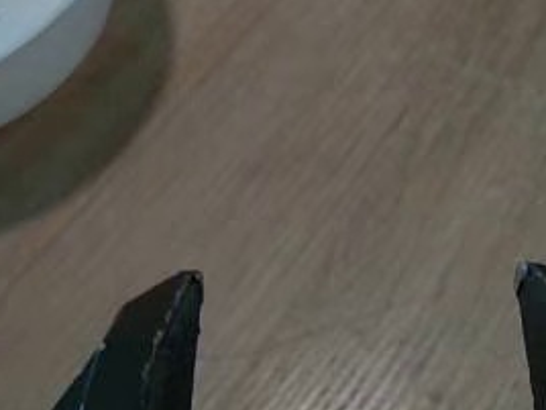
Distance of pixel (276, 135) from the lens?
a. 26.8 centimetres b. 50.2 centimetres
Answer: a
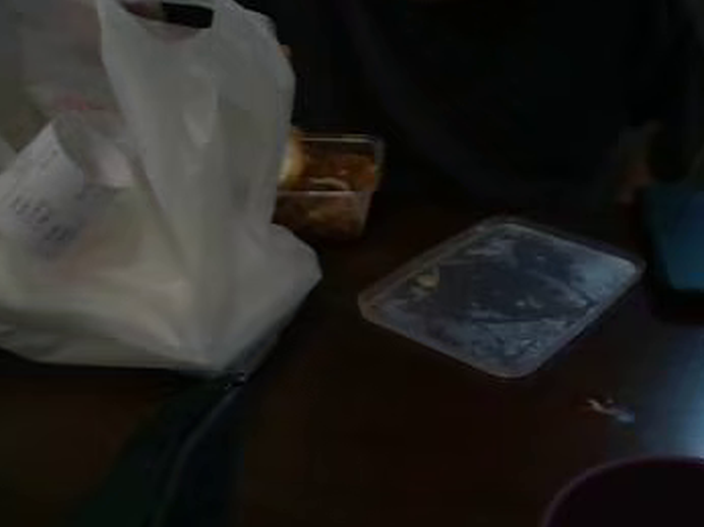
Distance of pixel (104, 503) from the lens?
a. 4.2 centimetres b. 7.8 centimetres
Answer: b
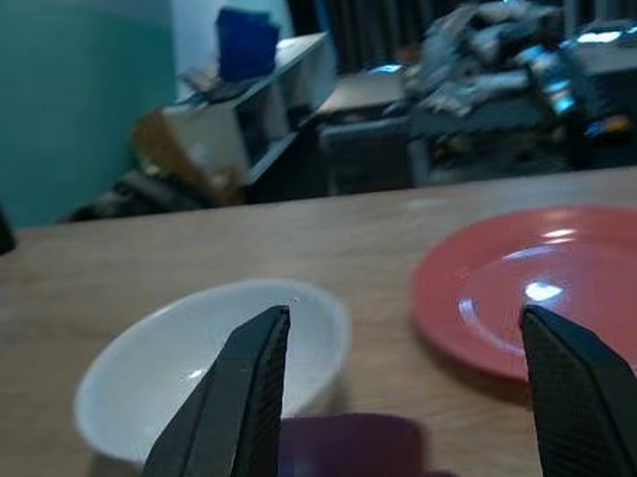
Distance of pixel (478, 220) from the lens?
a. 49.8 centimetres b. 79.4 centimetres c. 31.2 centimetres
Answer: a
